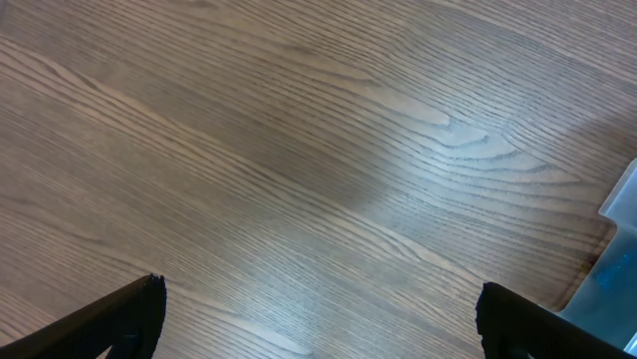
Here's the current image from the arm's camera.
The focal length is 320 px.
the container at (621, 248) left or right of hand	Right
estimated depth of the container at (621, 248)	29.6 centimetres
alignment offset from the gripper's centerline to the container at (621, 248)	27.9 centimetres right, 11.5 centimetres down
